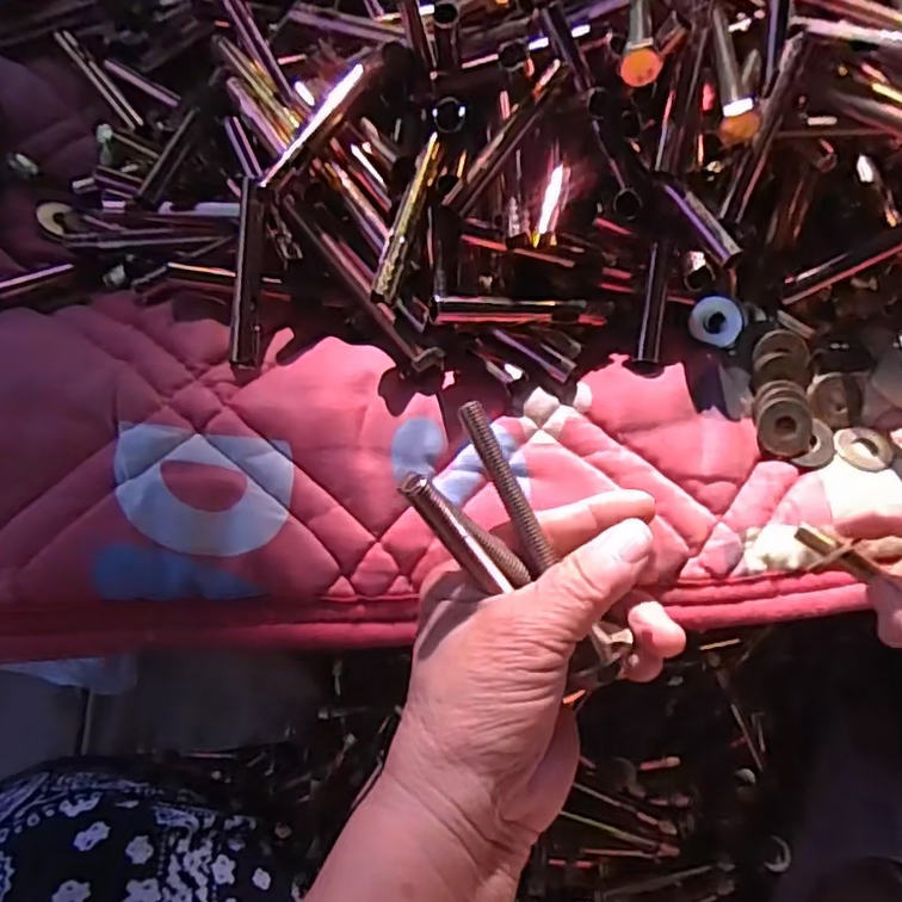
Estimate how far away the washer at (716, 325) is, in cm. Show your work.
Edges: (687, 322), (744, 322)
Physical size ~ 2.7 cm
Size in pixels = 744 - 687 = 57 px
Focal length ~ 700 px
Distance from the camera = focal length * physical size / size in pixels = 700 * 2.7 / 57 = 33.2 cm
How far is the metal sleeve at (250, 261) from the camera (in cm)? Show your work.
Edges: (252, 178), (244, 368)
Physical size ~ 8.4 cm
Size in pixels = sqrt((252 - 244)**2 + (368 - 178)**2) = 190 px
Distance from the camera = focal length * physical size / size in pixels = 700 * 8.4 / 190 = 30.9 cm
